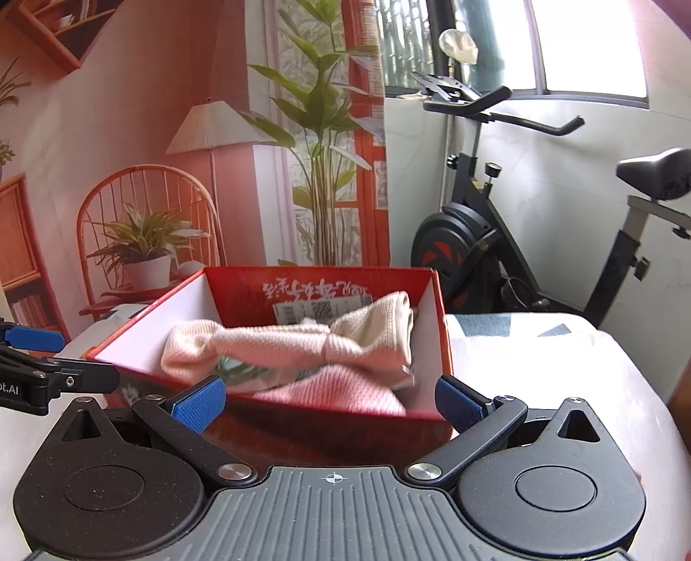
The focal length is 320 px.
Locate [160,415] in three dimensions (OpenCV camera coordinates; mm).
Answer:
(-47, 31, 76)

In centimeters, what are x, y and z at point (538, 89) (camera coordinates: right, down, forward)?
(82.4, -84.6, 86.8)

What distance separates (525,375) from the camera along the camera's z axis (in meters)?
0.360

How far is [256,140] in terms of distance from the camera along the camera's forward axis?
748 mm

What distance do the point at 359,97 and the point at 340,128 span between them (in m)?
0.117

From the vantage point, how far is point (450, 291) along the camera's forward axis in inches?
43.52

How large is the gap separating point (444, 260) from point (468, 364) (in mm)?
801

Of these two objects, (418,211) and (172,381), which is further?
(418,211)

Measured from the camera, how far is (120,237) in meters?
0.715

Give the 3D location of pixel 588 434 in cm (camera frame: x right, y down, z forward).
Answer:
(7.3, 3.7, 6.3)

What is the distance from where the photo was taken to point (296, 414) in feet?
0.595

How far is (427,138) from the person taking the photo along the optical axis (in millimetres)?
1248

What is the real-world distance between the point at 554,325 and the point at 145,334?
613mm

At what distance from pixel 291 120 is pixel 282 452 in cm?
80.8

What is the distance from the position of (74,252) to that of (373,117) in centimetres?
93.0

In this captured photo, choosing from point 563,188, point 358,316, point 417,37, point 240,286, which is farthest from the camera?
point 417,37

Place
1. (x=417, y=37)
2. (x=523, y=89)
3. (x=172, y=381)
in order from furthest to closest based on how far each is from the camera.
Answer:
(x=417, y=37) → (x=523, y=89) → (x=172, y=381)

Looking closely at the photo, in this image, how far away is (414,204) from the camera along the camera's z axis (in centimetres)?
134.8

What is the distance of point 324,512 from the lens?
0.047m

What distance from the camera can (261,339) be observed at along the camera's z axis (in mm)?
288

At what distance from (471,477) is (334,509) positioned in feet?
0.093

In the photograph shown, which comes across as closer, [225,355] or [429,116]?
[225,355]

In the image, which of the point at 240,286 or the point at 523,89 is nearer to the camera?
the point at 240,286
